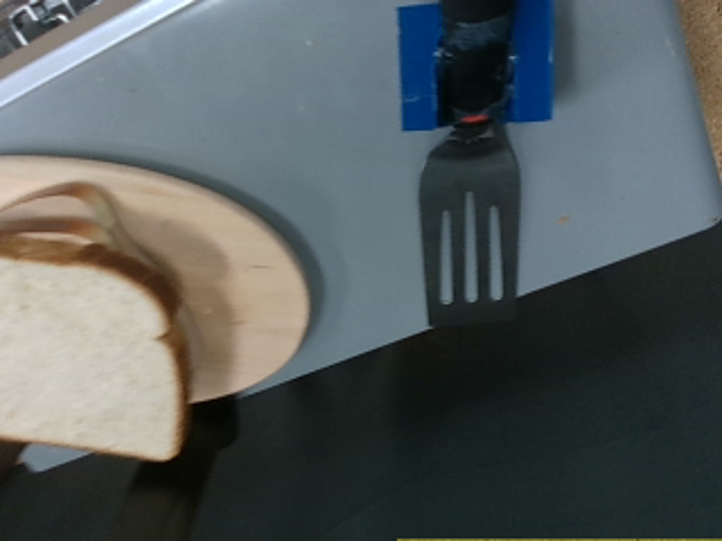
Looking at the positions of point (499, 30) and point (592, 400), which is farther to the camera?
point (592, 400)

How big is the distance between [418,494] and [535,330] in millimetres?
153

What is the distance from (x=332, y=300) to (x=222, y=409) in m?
0.08

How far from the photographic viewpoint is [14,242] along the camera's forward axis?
25.6cm

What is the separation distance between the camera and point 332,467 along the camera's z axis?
0.52 m

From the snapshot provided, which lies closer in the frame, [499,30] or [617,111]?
[499,30]

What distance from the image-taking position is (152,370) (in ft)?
0.91

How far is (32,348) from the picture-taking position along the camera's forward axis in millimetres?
273

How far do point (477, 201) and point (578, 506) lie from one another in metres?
0.22

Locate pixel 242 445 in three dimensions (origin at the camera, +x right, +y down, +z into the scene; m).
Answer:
(-0.109, 0.150, 0.585)

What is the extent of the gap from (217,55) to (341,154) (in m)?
0.06

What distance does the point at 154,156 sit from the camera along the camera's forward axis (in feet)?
0.96

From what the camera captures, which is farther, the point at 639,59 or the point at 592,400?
the point at 592,400

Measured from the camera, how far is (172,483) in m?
0.30

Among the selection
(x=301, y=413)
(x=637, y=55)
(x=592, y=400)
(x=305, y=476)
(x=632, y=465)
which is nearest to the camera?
(x=637, y=55)

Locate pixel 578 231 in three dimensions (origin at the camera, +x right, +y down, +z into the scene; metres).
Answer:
(0.091, -0.016, 0.306)

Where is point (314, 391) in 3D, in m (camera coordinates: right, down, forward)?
(-0.049, 0.106, 0.594)

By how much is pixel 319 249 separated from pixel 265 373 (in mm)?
66

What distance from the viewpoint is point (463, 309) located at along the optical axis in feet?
1.07

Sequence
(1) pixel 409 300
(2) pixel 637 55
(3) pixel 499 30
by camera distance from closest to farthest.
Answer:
(3) pixel 499 30 → (2) pixel 637 55 → (1) pixel 409 300

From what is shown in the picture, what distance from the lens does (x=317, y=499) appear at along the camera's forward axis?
0.51m

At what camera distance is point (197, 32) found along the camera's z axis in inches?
10.59

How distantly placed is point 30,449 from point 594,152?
333 millimetres
